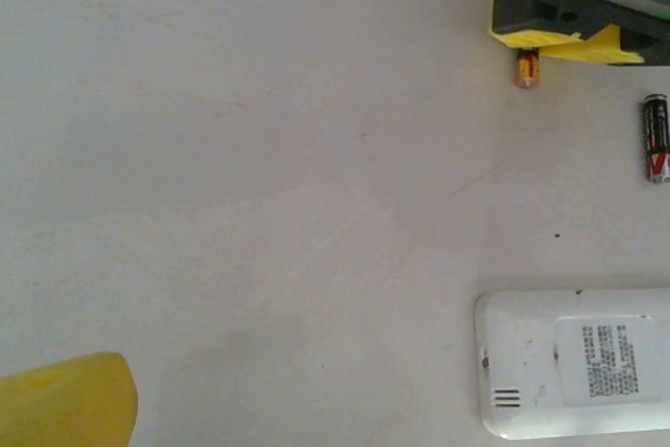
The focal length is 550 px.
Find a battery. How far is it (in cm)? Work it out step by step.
Location: (659, 157)
Opposite edges: (653, 94), (661, 182)
Size in pixels = √((661 - 653)² + (182 - 94)²) = 88 px
Real size ≈ 4.3 cm
Distance = focal length · real size / size in pixels = 550 · 4.3 / 88 = 26.9 cm
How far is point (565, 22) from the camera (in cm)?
18.7
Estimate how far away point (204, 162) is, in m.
0.21
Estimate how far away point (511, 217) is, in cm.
23.1
